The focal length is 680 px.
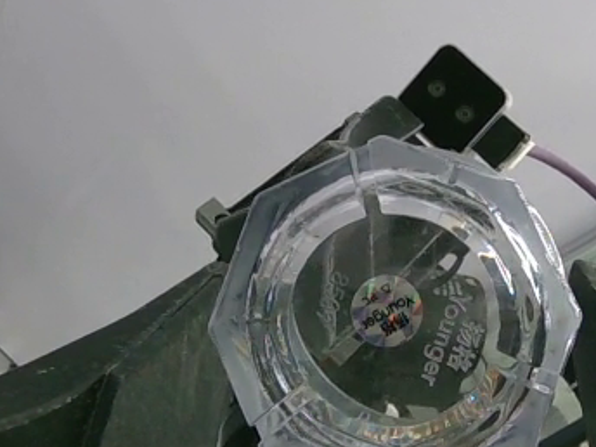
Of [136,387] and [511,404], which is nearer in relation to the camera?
[136,387]

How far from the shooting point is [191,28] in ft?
1.95

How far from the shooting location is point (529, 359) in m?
0.12

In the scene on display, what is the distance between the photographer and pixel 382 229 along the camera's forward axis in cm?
12.4

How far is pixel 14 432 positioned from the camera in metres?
0.07

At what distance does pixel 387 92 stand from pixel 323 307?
0.53 m

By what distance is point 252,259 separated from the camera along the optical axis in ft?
0.42

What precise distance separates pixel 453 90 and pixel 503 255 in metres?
0.20

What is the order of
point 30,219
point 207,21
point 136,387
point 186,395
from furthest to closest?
point 30,219 → point 207,21 → point 186,395 → point 136,387

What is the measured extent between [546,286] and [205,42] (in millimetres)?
530

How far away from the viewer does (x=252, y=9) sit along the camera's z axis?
1.939ft

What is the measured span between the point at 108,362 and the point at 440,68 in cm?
24.7

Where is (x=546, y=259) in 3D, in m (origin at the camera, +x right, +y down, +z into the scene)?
(0.043, 0.006, 0.113)

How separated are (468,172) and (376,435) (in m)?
0.05

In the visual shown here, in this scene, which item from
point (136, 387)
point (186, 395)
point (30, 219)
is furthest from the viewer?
point (30, 219)

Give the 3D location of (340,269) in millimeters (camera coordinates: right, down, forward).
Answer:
(8, 8, 126)

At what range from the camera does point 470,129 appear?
1.004ft

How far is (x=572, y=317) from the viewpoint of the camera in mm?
112

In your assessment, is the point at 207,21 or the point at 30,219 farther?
the point at 30,219

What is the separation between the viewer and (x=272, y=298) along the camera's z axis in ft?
0.42

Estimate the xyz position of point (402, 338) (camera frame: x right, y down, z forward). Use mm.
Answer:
(19, 21, 124)

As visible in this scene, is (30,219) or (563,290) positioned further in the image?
(30,219)
